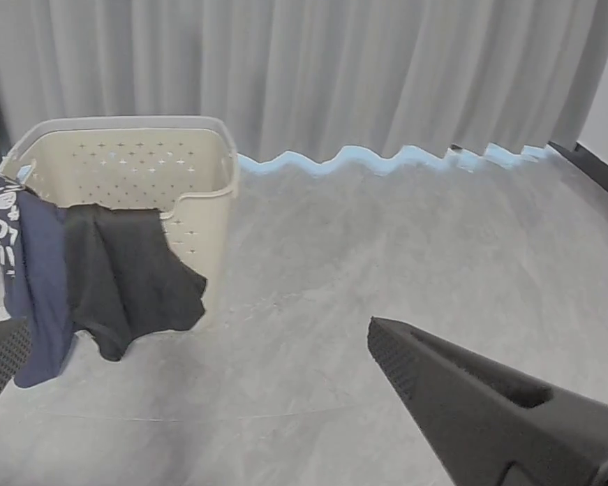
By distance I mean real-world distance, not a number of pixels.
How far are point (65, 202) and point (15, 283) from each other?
29.4 centimetres

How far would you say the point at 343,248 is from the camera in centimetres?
96.0

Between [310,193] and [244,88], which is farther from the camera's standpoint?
[310,193]

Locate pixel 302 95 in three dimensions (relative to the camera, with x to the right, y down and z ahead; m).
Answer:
(0.010, -0.431, 1.034)

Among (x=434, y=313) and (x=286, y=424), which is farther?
(x=434, y=313)

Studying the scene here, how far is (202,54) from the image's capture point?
2.720 ft

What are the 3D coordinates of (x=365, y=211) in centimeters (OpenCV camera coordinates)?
(17.9, -8.6, 108.8)

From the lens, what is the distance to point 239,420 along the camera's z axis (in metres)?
0.611

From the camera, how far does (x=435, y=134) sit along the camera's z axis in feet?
4.210

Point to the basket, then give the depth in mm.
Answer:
(131,178), 678 mm

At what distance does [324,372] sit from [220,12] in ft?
2.784

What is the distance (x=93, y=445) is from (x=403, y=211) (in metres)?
0.962

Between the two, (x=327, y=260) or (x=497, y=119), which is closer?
(x=327, y=260)

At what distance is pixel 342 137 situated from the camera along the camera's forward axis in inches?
46.19

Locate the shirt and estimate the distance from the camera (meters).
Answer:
(17, 254), 0.404 meters

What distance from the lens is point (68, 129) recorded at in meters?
0.568

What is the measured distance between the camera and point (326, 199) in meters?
1.105

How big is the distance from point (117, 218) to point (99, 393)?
0.342 metres

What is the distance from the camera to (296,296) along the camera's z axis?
82.6 cm
